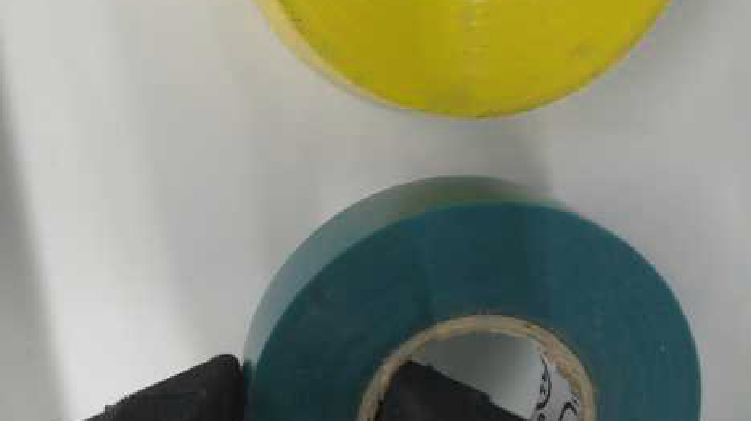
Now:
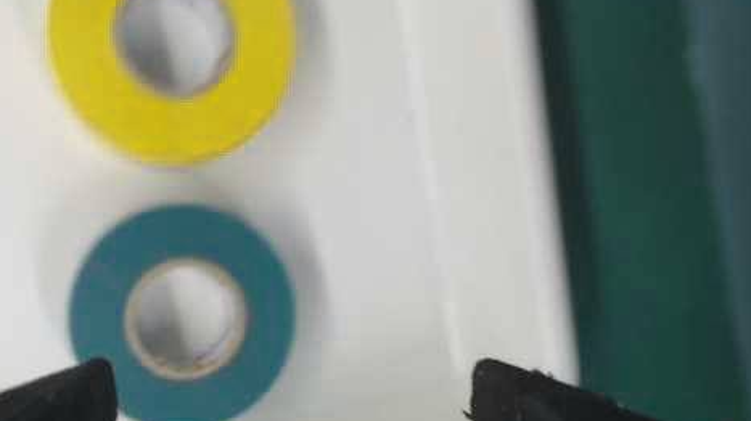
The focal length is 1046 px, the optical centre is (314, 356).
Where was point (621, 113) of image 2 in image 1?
out of view
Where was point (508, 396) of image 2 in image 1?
on the gripper
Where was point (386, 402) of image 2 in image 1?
out of view
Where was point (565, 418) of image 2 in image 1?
on the gripper
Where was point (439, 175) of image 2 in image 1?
out of view
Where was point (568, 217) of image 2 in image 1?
out of view
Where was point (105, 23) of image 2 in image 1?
out of view
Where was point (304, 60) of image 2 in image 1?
out of view
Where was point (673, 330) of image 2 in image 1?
out of view
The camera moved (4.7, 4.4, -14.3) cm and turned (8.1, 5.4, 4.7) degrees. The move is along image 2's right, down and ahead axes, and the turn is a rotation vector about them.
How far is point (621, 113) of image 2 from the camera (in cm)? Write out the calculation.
In image 1: out of view, so can't triangulate
Depth by eye ≈ 37.8 cm
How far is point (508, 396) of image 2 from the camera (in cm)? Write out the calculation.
In image 1: it moves with the camera, so can't triangulate
Depth by eye ≈ 13.4 cm
